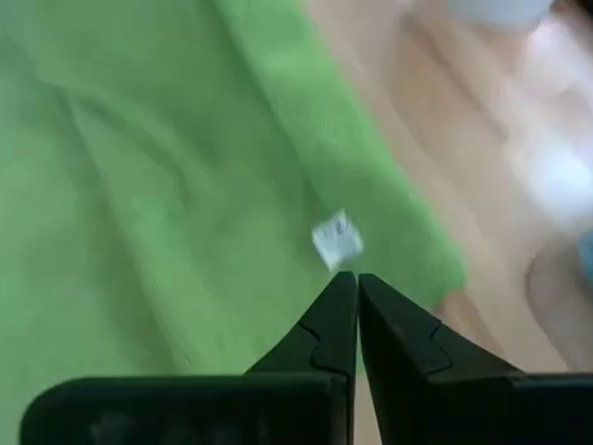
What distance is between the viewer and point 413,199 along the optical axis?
0.204 m

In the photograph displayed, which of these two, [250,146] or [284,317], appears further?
[250,146]

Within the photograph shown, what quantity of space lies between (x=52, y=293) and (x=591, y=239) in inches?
10.49

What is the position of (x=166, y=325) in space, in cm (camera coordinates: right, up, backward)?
(-6.3, -5.0, -20.0)

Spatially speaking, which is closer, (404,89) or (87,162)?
(87,162)

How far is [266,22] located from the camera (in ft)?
0.723

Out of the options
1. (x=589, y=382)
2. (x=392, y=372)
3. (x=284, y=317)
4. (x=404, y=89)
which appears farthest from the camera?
(x=404, y=89)

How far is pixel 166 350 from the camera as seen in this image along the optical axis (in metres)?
0.196

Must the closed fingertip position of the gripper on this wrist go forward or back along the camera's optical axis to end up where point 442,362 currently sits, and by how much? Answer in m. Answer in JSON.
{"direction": "back", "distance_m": 0.050}

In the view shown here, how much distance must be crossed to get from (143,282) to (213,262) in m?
0.035

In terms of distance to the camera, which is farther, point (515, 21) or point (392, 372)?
point (515, 21)

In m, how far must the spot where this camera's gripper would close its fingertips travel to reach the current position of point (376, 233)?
0.102

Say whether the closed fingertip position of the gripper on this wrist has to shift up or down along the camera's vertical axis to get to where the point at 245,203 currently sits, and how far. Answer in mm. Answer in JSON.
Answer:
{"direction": "up", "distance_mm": 29}

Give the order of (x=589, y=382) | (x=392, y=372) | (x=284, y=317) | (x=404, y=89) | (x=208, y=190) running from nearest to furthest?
1. (x=589, y=382)
2. (x=392, y=372)
3. (x=284, y=317)
4. (x=208, y=190)
5. (x=404, y=89)

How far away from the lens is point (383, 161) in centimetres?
20.7

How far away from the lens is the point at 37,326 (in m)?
0.198

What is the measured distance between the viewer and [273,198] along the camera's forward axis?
0.226 meters

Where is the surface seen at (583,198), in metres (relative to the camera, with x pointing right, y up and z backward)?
(0.177, 0.015, -0.232)

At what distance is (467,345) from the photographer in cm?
6.4

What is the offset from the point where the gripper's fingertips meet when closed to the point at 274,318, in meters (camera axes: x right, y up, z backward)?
(-0.030, -0.030, -0.094)

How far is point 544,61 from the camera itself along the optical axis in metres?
0.271

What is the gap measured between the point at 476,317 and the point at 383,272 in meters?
0.055

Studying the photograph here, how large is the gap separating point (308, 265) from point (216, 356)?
0.063m

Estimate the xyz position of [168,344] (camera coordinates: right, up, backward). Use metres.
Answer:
(-0.061, -0.058, -0.197)

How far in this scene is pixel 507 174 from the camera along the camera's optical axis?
237 mm

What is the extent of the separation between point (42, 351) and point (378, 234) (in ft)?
0.556

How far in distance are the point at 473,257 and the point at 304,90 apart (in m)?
0.130
